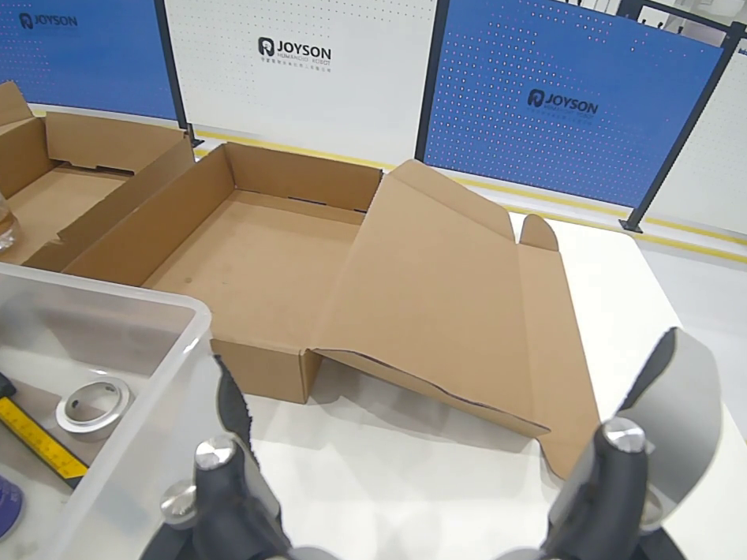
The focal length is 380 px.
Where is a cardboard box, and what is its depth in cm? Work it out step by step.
Location: (422, 293)
Edge pixels: (121, 221), (580, 343)
Size in the image = √((580 − 121)² + (343 − 221)²) = 475 px
True size ≈ 48.0 cm
Distance from the camera = focal length × true size / size in the image = 380 × 48.0 / 475 = 38.4 cm
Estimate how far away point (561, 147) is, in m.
2.238
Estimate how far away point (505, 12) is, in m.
1.807
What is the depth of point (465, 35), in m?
1.895
